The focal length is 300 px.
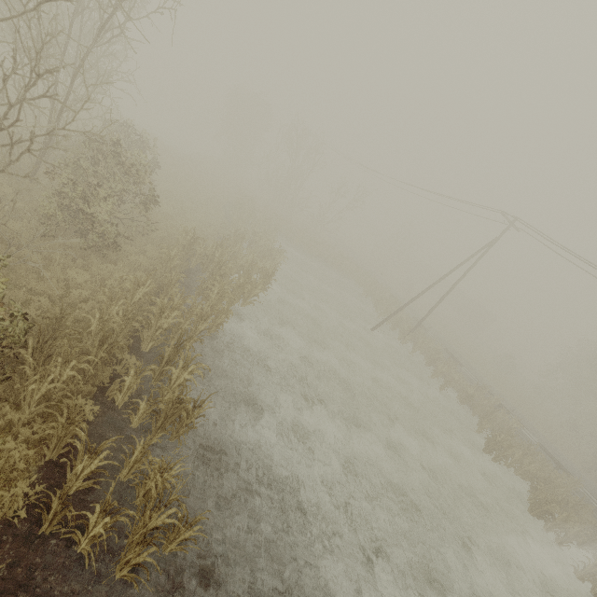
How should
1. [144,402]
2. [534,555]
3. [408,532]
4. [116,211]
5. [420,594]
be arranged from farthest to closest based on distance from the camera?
[534,555] → [116,211] → [408,532] → [420,594] → [144,402]

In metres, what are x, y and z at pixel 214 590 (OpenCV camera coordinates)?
(-1.58, 5.44, 5.57)

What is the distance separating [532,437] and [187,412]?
26.5m

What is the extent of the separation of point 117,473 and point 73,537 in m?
1.41

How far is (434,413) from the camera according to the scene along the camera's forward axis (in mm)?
18375

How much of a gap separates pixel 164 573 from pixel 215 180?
1315 inches

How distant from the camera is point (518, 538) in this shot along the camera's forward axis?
13.1 meters

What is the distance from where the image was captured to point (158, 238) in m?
14.6

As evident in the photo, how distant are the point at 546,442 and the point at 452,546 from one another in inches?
871

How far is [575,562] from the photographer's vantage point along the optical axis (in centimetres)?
1420

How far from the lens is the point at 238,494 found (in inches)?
286

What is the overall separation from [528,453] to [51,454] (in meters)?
24.1

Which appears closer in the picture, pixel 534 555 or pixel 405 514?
pixel 405 514

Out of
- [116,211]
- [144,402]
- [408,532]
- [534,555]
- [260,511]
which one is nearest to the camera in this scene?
[144,402]

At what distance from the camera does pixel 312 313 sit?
19.7m

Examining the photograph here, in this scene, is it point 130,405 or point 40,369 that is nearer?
point 40,369

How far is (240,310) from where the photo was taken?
47.2ft

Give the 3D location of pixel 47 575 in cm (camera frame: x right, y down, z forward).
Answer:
(-381, 419, 452)

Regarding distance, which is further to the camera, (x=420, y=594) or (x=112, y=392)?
(x=420, y=594)

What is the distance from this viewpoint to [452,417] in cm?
1956

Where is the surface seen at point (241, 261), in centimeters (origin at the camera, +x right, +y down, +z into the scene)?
(-317, -204, 1652)

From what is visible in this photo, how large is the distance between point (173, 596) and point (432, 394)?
19410mm

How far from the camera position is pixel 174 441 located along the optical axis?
7.34 meters
